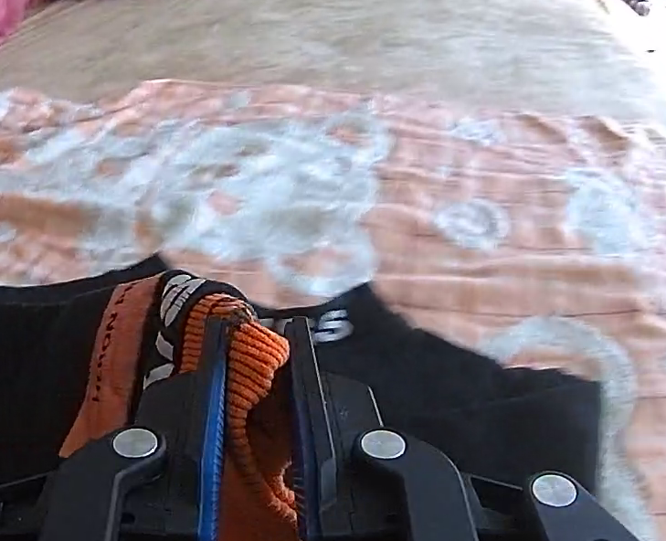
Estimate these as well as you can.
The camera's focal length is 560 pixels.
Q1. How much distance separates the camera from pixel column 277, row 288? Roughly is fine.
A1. 36cm.

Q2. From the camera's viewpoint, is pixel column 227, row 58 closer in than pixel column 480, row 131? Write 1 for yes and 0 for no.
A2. 0

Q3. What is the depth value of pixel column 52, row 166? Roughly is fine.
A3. 44cm.

